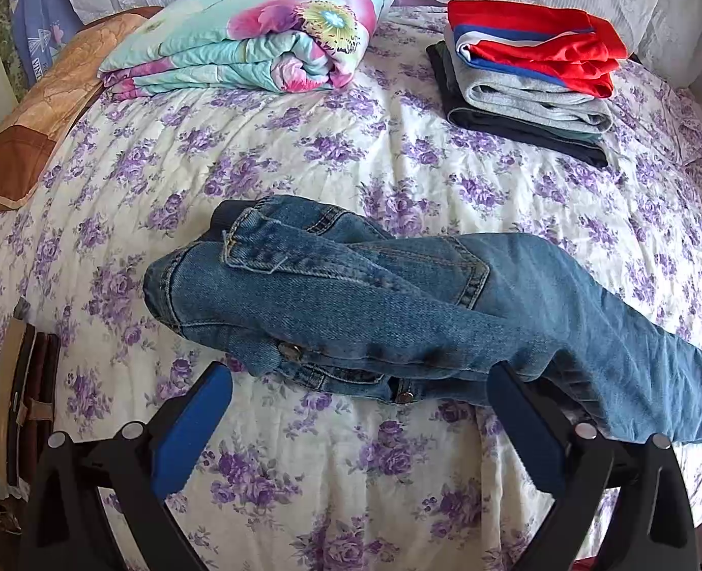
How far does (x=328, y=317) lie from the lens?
11.2 centimetres

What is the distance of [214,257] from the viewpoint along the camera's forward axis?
0.122m

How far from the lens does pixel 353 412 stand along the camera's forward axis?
205 mm

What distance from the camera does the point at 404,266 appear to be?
6.02 inches

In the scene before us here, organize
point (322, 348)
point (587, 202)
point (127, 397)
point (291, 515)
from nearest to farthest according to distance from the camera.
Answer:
point (322, 348) → point (291, 515) → point (127, 397) → point (587, 202)

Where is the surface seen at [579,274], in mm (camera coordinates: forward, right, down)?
(214, 195, -8)

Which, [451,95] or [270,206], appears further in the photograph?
[451,95]

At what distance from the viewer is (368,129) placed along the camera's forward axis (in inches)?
12.28

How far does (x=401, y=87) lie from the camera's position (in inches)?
14.20

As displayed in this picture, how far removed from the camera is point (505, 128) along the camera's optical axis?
32.8 centimetres

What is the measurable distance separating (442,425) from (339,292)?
15.0 cm

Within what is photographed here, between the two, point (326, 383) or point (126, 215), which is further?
point (126, 215)

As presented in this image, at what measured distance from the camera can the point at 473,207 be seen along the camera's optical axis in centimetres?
28.1

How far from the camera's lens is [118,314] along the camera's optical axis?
0.214 meters

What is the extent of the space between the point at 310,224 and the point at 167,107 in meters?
0.335

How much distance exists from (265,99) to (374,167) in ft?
0.594

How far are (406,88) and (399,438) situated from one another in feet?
1.352

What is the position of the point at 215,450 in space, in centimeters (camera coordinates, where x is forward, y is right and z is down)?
(17.4, -9.1, 11.0)

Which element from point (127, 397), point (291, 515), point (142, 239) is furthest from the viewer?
point (142, 239)

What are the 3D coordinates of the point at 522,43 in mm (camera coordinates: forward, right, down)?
(254, 210, -299)

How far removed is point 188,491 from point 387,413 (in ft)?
0.511

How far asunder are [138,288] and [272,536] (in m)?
0.221

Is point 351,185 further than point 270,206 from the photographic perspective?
Yes
